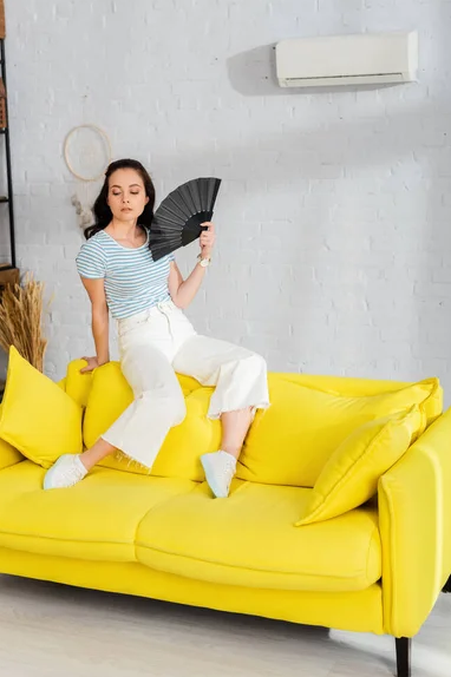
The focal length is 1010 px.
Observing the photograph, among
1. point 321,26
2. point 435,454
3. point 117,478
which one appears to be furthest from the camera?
point 321,26

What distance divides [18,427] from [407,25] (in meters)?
2.90

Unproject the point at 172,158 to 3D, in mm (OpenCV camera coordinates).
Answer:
(-302, -1035, 5809)

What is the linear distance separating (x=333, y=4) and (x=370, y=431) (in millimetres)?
2902

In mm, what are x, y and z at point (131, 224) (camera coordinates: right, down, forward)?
(-399, -484, 4295)

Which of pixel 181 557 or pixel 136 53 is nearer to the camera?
pixel 181 557

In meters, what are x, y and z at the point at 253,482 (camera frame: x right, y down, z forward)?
(0.10, 0.54, 3.74)

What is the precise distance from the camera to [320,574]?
9.97ft

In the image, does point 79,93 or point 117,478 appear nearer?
point 117,478

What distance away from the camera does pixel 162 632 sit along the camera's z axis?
11.3 ft

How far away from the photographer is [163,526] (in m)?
3.31

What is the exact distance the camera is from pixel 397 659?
312cm

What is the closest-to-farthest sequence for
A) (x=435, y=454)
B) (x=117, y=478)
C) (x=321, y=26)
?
(x=435, y=454) → (x=117, y=478) → (x=321, y=26)

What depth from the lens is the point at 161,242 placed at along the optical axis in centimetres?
426

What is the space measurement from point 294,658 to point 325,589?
350 mm

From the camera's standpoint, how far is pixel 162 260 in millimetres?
4330

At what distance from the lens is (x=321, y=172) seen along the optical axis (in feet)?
18.0

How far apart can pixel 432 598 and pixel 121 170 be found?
215 cm

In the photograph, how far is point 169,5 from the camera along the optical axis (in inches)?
223

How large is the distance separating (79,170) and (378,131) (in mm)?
1842

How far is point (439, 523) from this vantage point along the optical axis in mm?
3187

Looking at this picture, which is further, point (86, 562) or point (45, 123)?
point (45, 123)

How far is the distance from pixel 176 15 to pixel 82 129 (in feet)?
2.87
